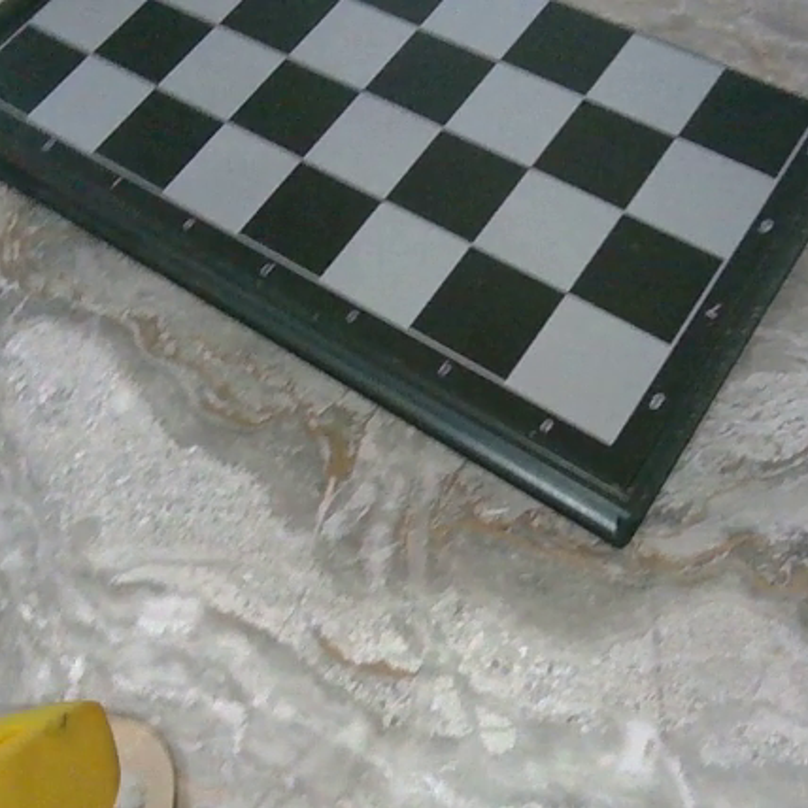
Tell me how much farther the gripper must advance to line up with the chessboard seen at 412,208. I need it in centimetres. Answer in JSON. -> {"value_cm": 21.6}
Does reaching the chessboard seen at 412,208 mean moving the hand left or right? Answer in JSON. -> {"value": "left"}
